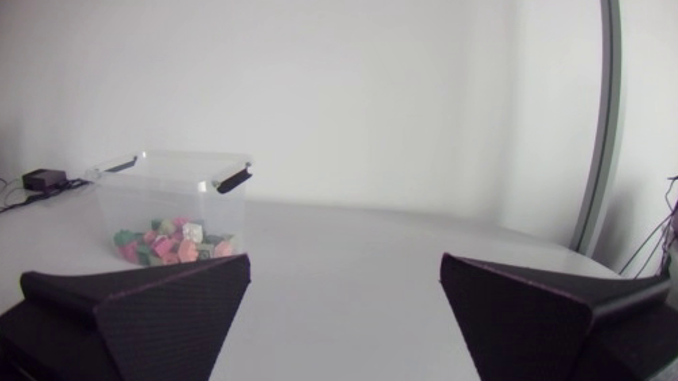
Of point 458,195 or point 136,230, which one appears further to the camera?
point 458,195

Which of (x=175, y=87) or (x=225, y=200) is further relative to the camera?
(x=175, y=87)

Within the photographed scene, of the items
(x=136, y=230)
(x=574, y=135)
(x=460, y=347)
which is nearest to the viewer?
(x=460, y=347)

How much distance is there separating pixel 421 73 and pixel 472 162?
0.272 meters

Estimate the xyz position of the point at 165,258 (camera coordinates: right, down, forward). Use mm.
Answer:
(-291, 116, 451)

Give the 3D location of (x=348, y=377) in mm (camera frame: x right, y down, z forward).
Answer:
(9, 211, 300)

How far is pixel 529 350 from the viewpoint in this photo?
0.050 meters

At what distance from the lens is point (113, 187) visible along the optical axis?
39.1 centimetres

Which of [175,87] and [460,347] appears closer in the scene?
[460,347]

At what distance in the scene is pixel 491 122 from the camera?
0.727 metres

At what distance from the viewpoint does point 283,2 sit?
678 millimetres

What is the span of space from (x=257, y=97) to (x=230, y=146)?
155mm

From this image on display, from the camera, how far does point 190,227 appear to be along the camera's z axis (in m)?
0.409

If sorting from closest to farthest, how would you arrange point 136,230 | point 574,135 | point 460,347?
point 460,347 < point 136,230 < point 574,135

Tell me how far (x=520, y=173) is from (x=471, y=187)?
0.156 meters

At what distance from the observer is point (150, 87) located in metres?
0.770

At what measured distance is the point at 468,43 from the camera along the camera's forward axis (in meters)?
0.672

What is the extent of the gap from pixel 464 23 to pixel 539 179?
1.595ft

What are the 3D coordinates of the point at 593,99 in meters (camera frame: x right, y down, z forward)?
(0.770, -0.274, 0.666)

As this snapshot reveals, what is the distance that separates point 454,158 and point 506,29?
0.392 m

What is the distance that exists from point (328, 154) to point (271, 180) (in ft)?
0.565

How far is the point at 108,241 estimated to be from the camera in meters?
0.528

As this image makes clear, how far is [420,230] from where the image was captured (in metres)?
0.689
